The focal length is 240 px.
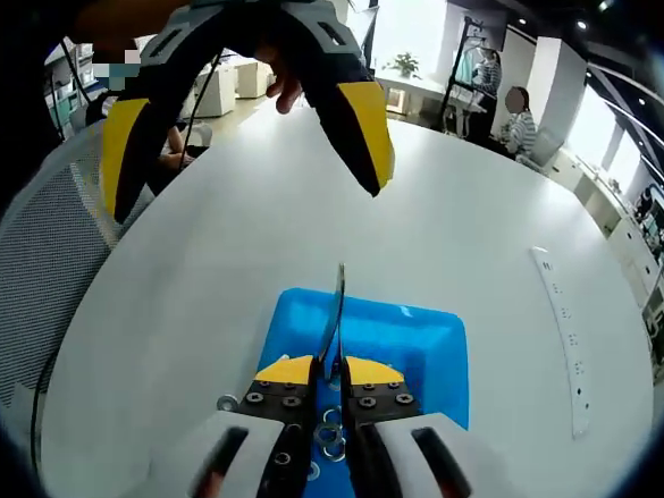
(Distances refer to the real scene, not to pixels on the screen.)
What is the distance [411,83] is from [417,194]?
1964 millimetres

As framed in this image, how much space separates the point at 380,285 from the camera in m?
0.22

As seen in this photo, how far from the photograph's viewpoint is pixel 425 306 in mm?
206

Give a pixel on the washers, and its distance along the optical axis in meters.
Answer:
[327,431], 0.125 meters

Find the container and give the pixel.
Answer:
(421, 347)

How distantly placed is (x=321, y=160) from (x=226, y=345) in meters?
0.31

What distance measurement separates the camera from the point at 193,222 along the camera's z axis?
249 millimetres

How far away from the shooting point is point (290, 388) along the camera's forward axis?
0.08 metres

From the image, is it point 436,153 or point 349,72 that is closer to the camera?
point 349,72

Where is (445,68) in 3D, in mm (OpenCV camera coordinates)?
(1607, -2565, 2400)

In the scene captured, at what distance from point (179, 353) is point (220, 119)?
3265 millimetres

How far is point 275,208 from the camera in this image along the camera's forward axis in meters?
0.28

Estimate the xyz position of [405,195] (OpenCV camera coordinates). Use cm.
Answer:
(10.5, -7.6, 32.6)

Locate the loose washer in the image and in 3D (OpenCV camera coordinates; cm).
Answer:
[227, 404], at (-7.4, 11.0, 13.2)

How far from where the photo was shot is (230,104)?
2788 mm

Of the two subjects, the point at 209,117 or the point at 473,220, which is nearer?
the point at 473,220

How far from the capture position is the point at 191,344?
15.8 centimetres

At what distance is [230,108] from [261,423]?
3.75 meters

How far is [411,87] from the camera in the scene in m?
1.58

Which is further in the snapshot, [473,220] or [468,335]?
[473,220]
